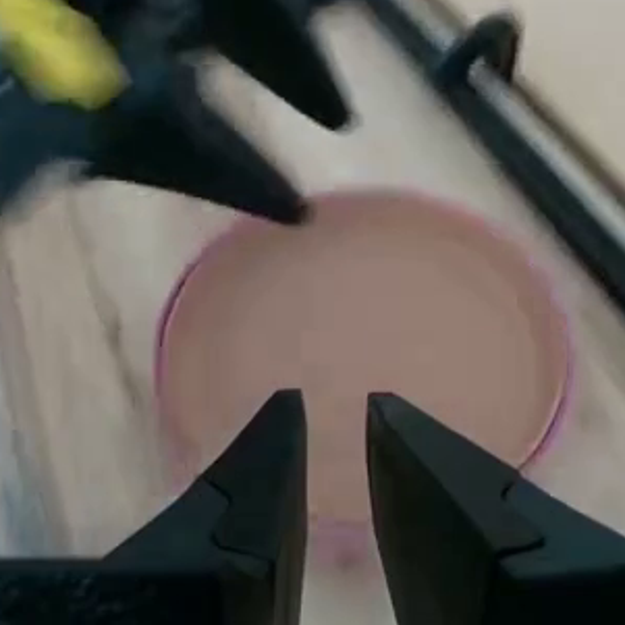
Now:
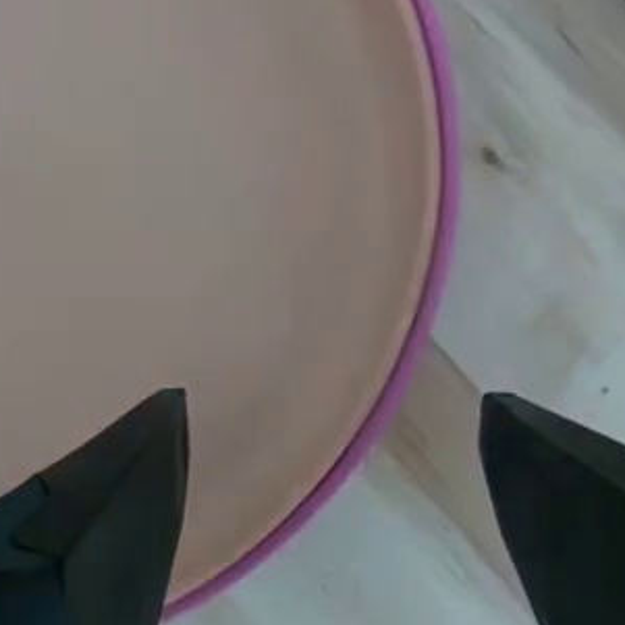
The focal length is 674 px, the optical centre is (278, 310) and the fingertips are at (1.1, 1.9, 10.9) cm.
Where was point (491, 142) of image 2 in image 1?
[589, 418]
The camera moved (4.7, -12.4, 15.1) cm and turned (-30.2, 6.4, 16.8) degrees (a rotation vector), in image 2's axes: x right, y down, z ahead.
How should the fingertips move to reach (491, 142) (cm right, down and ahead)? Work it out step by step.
In image 1: (589, 418)
Lens distortion: small
Corrected for the turn = (589, 418) rotated by (30.2, -6.4, -16.8) degrees = (489, -34)
Shift in y = -34 − 142 = -176 px
Pixels from centre = -34 − 310 = -344 px
Depth = (focal length × move down − pixels from centre × move ahead) / shift = (674 × (-12.4) − (-344) × 15.1) / (-176) = (-8357.6 − (-5194.4)) / (-176) = -3163.2 / (-176) = 18.0 cm
Right of the camera = (x − centre x) × depth / focal length = (491 − 278) × 18.0 / 674 = 5.7 cm
Down from the camera = (y − centre y) × depth / focal length = (142 − 310) × 18.0 / 674 = -4.5 cm
Offset = (right, down, depth) − fingertips = (5.7, -4.5, 18.0) − (1.1, 1.9, 10.9) = (4.6, -6.4, 7.1) cm
Would closing now pinch that exact spot? no
